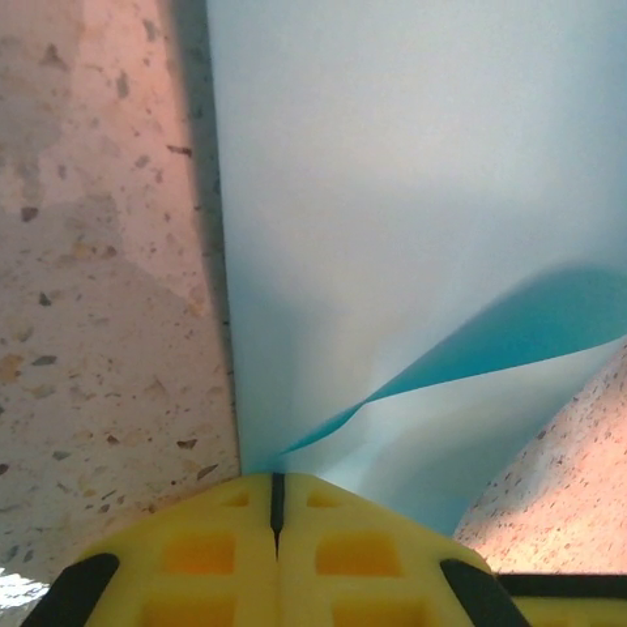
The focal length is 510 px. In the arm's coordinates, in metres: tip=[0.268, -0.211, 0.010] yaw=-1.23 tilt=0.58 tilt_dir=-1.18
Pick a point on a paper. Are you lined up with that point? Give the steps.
Paper: pixel (416, 196)
Spot straight below the gripper: (271, 491)
Gap right in the image ~ 0.030 m
Gap up in the image ~ 0.051 m
Image right, in the arm's axes = (cos(yaw), sin(yaw)) = (cos(-1.23), sin(-1.23)) = (0.334, -0.942)
Image up, in the arm's axes = (-sin(yaw), cos(yaw)) = (0.942, 0.334)
Move = gap right * image right + gap up * image up = 0.030 * (0.334, -0.942) + 0.051 * (0.942, 0.334) = (0.058, -0.011) m
Target = tip + move = (0.268, -0.211) + (0.058, -0.011) = (0.326, -0.222) m
Length of the move = sqrt(0.058**2 + (-0.011)**2) = 0.059 m
Lined up (within 0.02 m)? 0.059 >= 0.02, so no
